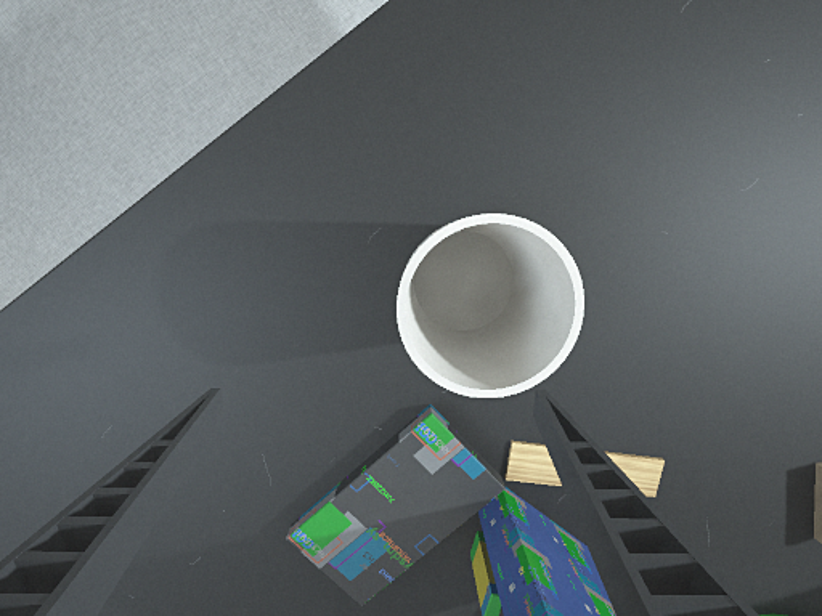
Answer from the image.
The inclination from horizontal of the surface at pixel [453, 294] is 0°.
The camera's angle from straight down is 11°.
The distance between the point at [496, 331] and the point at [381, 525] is 0.16 meters.
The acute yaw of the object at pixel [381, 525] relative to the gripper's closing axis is 43°.
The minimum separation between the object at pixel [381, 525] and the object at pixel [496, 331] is 0.05 meters.
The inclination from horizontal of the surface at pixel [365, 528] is 0°.
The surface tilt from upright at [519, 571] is 0°.
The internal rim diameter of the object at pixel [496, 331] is 0.07 meters.
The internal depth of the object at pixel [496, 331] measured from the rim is 0.09 meters.
